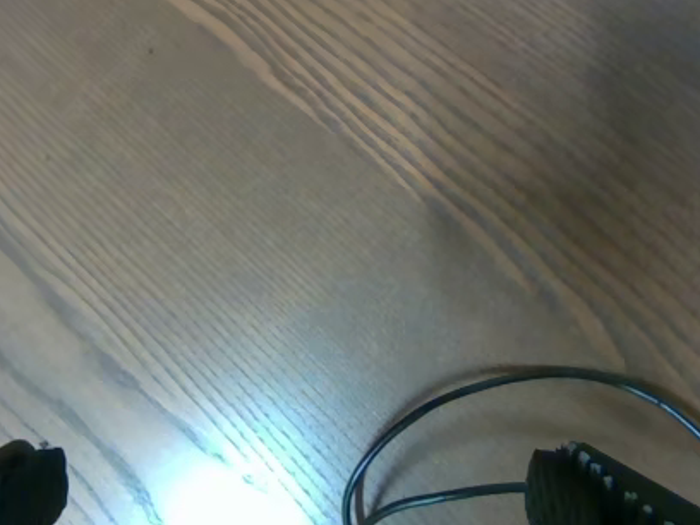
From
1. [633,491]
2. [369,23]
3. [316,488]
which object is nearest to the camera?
[633,491]

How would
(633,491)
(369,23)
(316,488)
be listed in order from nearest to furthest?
(633,491) → (316,488) → (369,23)

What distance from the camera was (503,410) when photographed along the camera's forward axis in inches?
12.13

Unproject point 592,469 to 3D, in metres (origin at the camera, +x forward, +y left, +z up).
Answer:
(0.085, -0.036, -0.031)

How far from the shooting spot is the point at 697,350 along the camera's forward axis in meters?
0.305

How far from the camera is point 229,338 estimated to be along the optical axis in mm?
324

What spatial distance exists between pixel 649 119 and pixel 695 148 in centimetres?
2.8

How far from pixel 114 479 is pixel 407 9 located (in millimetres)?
333

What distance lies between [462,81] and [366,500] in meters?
0.245

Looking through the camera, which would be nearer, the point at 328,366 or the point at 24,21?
the point at 328,366

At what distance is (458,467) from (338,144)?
7.67 inches

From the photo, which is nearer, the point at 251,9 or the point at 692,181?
the point at 692,181

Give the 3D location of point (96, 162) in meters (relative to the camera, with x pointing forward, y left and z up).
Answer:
(0.344, 0.162, 0.064)

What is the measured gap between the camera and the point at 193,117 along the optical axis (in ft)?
1.126

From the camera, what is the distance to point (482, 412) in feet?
1.014

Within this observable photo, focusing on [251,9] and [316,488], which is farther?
[251,9]

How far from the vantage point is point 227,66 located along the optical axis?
13.61 inches

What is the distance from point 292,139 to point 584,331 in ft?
0.646

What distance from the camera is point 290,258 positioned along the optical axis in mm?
327

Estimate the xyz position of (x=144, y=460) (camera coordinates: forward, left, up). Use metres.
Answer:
(0.319, 0.122, -0.118)

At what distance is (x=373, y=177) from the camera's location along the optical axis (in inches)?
12.98

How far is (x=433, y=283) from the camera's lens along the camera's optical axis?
320mm

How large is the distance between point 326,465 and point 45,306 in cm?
20.1
